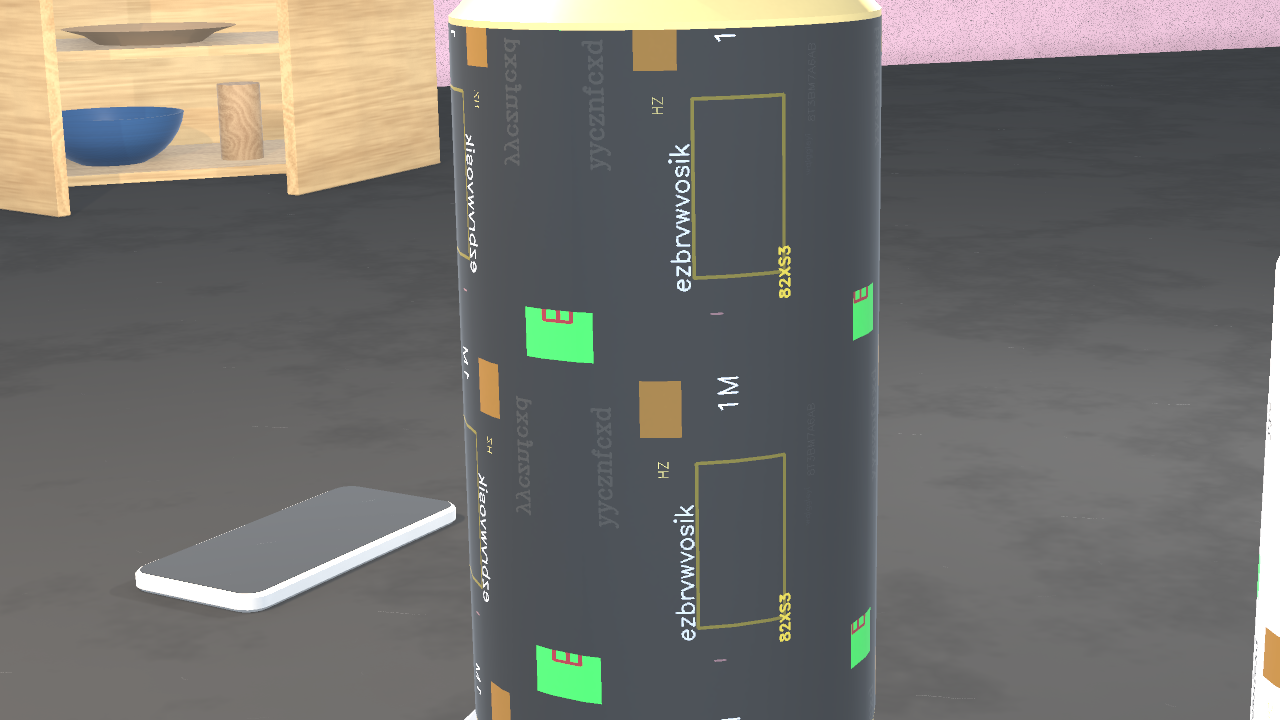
Estimate the distance between the camera and the spot at 248,610. (Unit: centimeters) Answer in JSON.
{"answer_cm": 79.5}
Of the two, the phone located at 294,548 and the spot at 1273,712, which is closest to the camera? Answer in JSON.
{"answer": "spot at 1273,712"}
distance the phone located at 294,548 and the spot at 461,517
(Unit: centimeters) Answer in JSON.
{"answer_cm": 9.6}
